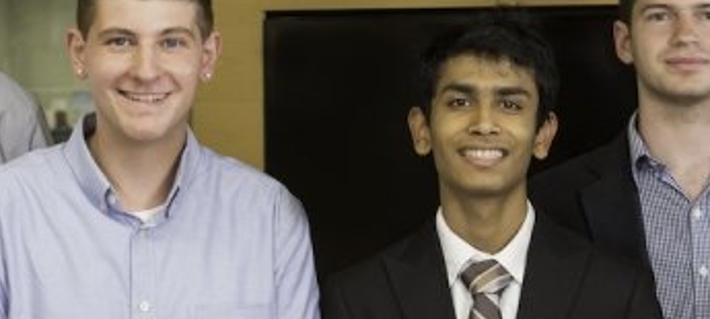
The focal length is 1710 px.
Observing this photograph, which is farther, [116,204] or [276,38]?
[276,38]

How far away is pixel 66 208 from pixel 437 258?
60 cm

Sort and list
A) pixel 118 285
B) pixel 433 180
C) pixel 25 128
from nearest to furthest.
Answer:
1. pixel 118 285
2. pixel 25 128
3. pixel 433 180

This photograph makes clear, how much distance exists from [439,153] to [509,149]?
0.12m

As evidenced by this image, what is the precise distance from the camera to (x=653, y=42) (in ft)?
10.0

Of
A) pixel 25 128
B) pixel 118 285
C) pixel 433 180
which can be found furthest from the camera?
pixel 433 180

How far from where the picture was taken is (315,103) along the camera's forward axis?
393cm

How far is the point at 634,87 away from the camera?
366 cm

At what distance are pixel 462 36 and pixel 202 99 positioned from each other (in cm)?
139

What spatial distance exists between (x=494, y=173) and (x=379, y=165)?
3.77 feet

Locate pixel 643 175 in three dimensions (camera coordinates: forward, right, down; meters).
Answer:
(3.10, 0.52, 0.03)

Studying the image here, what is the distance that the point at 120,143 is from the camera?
9.04 ft

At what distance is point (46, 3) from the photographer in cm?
937

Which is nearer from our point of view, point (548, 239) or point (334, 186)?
point (548, 239)

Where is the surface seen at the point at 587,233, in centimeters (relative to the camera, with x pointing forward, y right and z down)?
(314, 43, 14)

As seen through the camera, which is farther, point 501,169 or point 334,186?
point 334,186

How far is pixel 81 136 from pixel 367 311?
55 centimetres

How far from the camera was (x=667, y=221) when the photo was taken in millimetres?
3059

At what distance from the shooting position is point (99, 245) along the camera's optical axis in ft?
8.97

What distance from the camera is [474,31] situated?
2916 mm

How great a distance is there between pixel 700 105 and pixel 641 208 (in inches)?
8.4

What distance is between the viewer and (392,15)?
12.5 ft

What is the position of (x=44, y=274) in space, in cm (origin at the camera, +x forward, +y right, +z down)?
(270, -49, 18)
